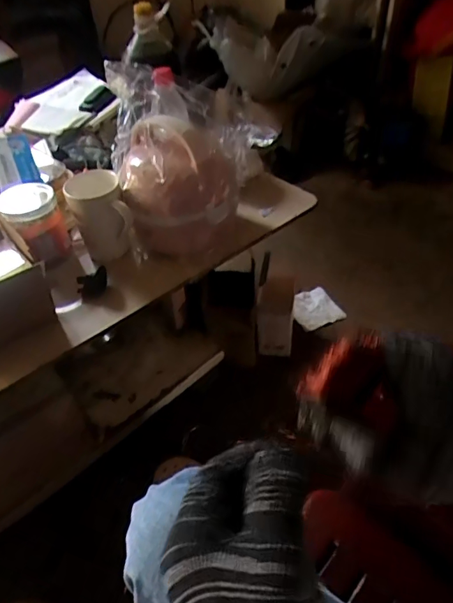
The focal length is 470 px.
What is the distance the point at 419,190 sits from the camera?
1536mm

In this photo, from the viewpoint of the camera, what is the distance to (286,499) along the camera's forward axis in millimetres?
214

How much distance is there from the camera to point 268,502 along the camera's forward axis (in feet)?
0.70

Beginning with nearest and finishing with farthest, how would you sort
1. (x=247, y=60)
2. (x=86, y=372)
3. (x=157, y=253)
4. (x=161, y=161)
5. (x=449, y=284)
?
(x=161, y=161) < (x=157, y=253) < (x=86, y=372) < (x=449, y=284) < (x=247, y=60)

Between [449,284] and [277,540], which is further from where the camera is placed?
[449,284]

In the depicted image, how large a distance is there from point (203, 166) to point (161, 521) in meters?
0.44

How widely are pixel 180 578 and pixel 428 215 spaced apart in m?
1.59

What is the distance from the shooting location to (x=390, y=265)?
124.1 centimetres

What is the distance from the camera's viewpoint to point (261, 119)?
5.100ft

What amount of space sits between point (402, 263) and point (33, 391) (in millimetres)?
964

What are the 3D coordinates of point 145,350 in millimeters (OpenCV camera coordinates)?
(-174, 104, 998)

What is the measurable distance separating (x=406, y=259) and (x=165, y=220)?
84.0 cm

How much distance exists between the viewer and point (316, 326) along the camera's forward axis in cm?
118.0

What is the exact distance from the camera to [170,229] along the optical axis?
663mm

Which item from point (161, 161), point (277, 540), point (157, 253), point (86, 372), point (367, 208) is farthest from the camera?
point (367, 208)

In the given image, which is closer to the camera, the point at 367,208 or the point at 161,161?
the point at 161,161

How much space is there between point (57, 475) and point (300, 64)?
1262 millimetres

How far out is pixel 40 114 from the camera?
983 millimetres

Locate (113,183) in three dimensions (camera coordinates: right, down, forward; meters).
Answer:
(-0.163, -0.171, 0.675)

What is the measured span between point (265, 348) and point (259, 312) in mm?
91

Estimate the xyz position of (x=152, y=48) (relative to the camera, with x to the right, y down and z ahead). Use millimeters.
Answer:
(-135, -460, 848)

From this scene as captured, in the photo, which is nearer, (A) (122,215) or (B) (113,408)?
(A) (122,215)

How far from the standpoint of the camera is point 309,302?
49.05 inches
